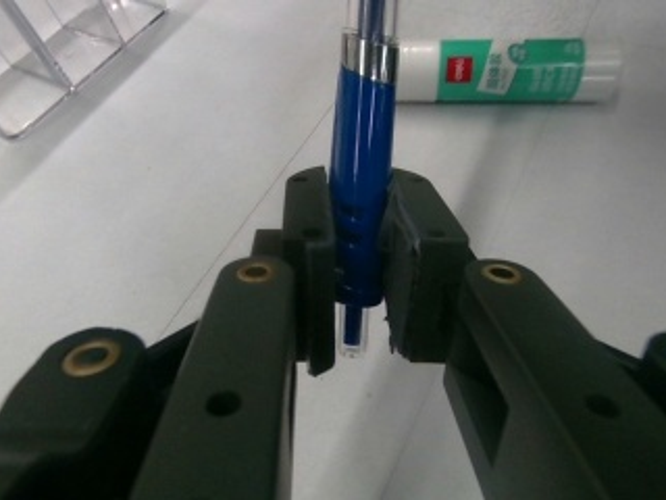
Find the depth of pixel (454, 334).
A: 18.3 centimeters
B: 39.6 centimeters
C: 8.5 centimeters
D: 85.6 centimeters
C: 8.5 centimeters

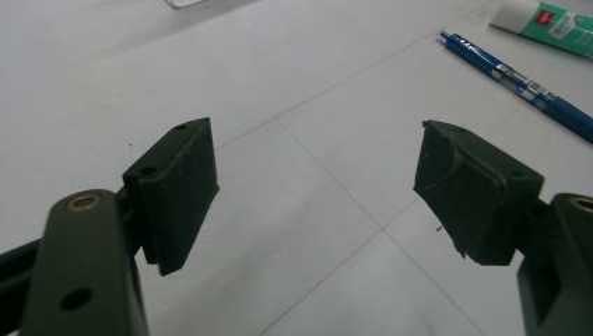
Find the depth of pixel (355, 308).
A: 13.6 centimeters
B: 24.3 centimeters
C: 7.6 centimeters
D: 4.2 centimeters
A: 13.6 centimeters

